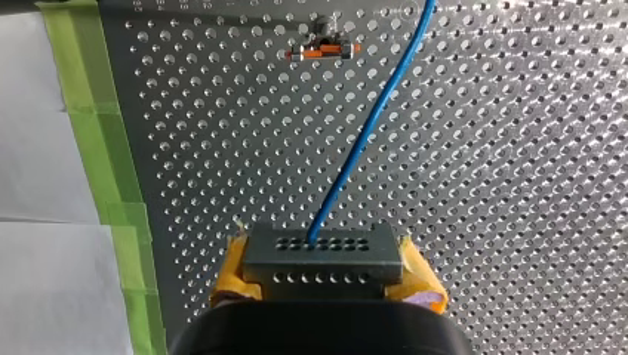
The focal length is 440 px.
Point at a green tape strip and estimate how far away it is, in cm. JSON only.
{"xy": [73, 17], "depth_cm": 38.5}
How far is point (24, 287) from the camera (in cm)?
51.6
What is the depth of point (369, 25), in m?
0.383
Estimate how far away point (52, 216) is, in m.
0.468
